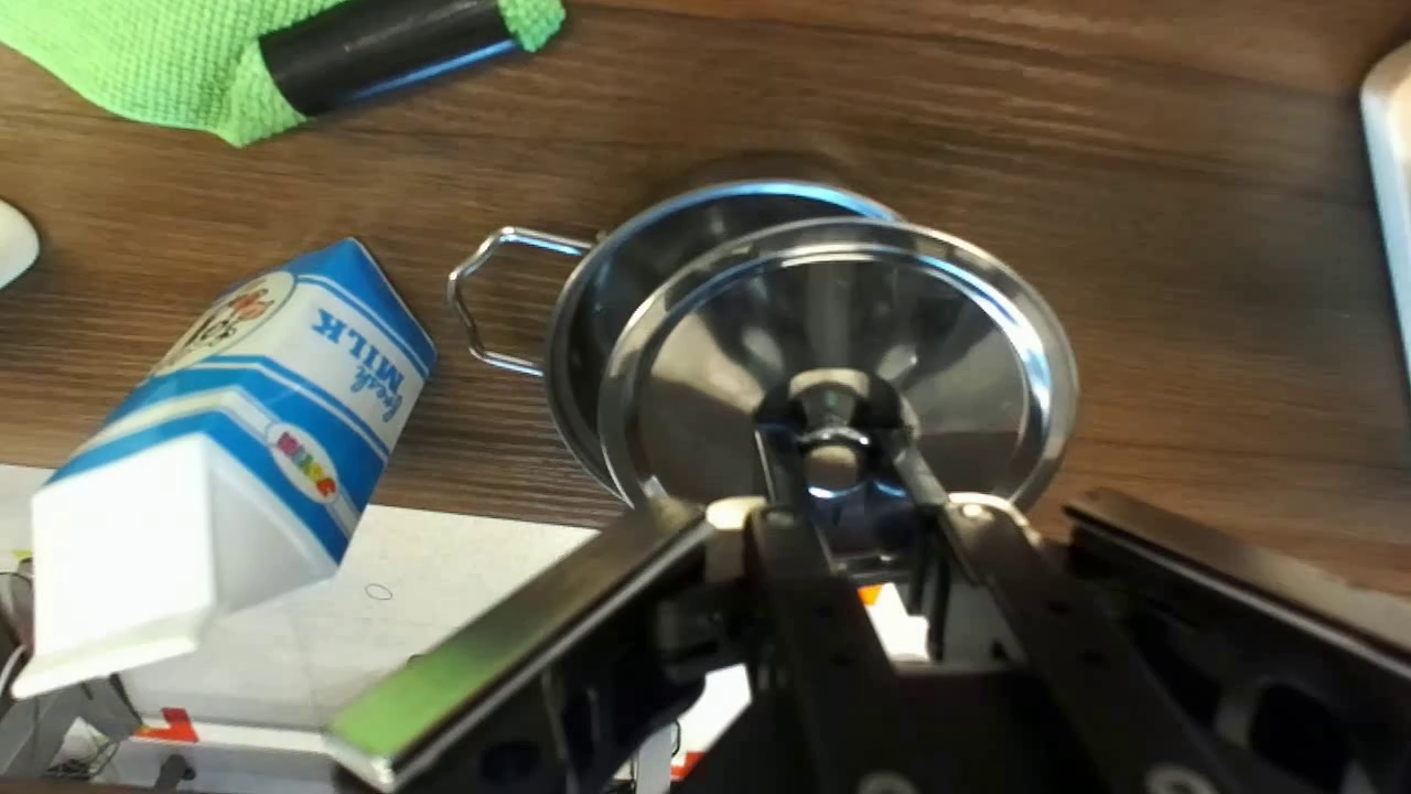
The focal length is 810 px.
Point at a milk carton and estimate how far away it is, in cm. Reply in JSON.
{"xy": [249, 425], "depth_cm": 15.2}
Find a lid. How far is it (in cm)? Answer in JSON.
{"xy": [833, 332], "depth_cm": 17.3}
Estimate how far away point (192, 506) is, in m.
0.14
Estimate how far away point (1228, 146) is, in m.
0.19
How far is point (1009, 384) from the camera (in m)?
0.18
